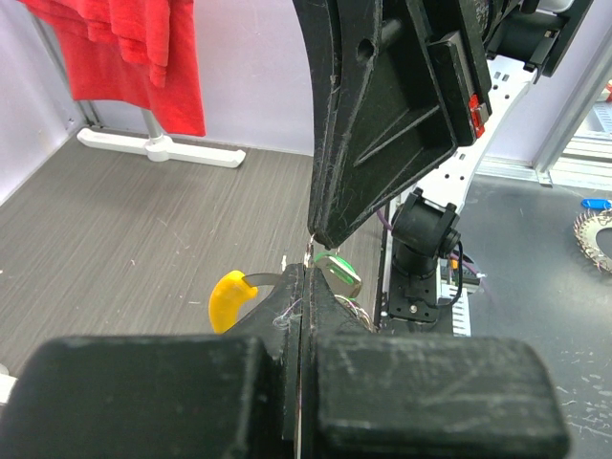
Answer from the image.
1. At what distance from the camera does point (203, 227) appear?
65.4cm
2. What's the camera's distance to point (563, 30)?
41.2cm
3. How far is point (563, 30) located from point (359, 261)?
39.1cm
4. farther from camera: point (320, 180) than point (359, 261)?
nope
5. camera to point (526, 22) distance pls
41.5cm
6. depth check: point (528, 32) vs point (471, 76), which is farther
point (528, 32)
